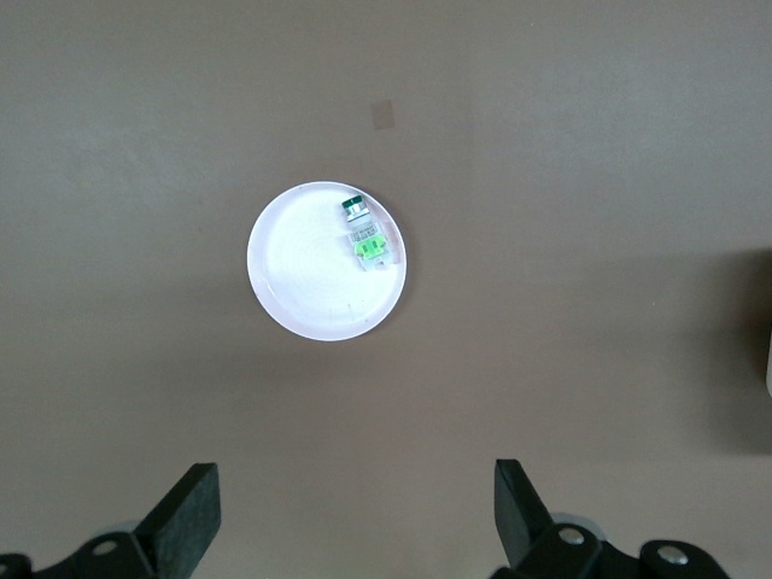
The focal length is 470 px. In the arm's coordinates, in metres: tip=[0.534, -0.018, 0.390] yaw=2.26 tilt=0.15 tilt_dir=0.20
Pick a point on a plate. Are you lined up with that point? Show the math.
Plate: pixel (303, 285)
Where the gripper would land: (404, 276)
Gap right in the image ≈ -0.122 m
Gap up in the image ≈ -0.013 m
Image right, in the arm's axes = (cos(yaw), sin(yaw)) = (cos(2.26), sin(2.26)) = (-0.636, 0.772)
Image up, in the arm's axes = (-sin(yaw), cos(yaw)) = (-0.772, -0.636)
Move = gap right × image right + gap up × image up = -0.122 × (-0.636, 0.772) + (-0.013) × (-0.772, -0.636) = (0.088, -0.086) m
Goal = tip + move = (0.534, -0.018) + (0.088, -0.086) = (0.622, -0.104) m
Length of the move = √(0.088² + (-0.086)²) = 0.123 m
Lined up (within 0.02 m)? 0.123 ≥ 0.02, so no
